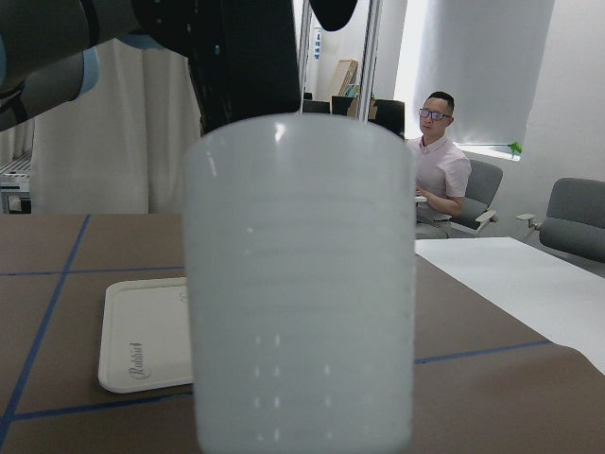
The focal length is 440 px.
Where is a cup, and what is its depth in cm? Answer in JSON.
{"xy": [299, 215], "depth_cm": 12.1}
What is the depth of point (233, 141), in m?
0.127
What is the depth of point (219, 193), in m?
0.128
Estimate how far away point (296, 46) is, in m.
0.164
